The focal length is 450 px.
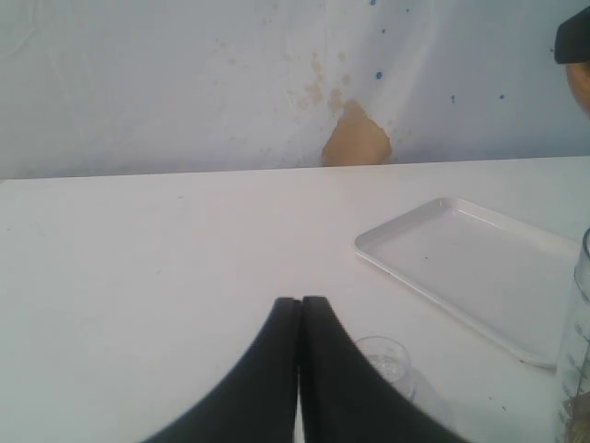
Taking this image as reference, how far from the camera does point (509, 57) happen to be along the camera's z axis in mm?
660

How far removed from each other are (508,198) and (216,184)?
1.344 feet

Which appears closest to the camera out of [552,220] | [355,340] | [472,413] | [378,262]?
[472,413]

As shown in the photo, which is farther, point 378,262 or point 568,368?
point 378,262

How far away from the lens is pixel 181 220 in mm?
591

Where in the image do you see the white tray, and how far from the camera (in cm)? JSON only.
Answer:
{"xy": [479, 278], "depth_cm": 44.2}

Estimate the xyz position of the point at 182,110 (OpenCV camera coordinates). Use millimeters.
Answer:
(-175, -144, 722)

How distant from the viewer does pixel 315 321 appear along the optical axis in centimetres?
10.0

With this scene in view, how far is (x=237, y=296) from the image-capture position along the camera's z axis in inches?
17.24

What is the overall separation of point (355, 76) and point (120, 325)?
480 millimetres

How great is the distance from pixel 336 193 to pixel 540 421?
1.263 feet

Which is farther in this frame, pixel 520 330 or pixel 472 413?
pixel 520 330

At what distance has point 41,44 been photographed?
67.2 centimetres

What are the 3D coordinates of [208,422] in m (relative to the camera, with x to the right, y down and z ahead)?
(-0.012, 0.031, 0.064)

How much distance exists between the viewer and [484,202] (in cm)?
58.1

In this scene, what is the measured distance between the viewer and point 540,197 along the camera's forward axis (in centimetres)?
58.2

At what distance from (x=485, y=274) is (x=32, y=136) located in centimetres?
69.9

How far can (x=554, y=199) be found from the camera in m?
0.58
